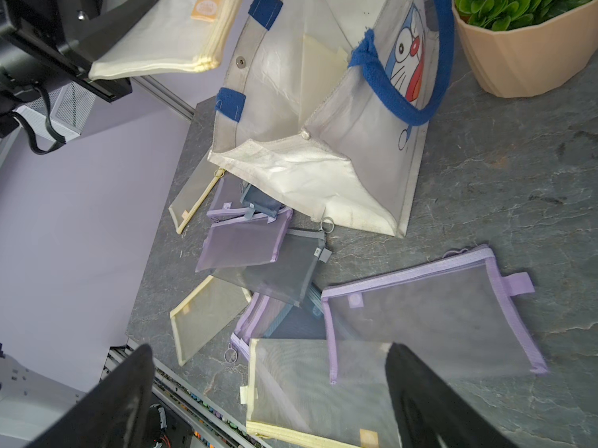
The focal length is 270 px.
### In the direction the fingers point, how far is the bag at (335, 162) ahead of the jaws, in mm? Number only.
191

### Operator check: the bag at (335, 162) left or right of TCP?
right

### From the wrist camera's point of view, how high or low is the bag at (335, 162) relative to the gripper's aim, in mm?
10 up

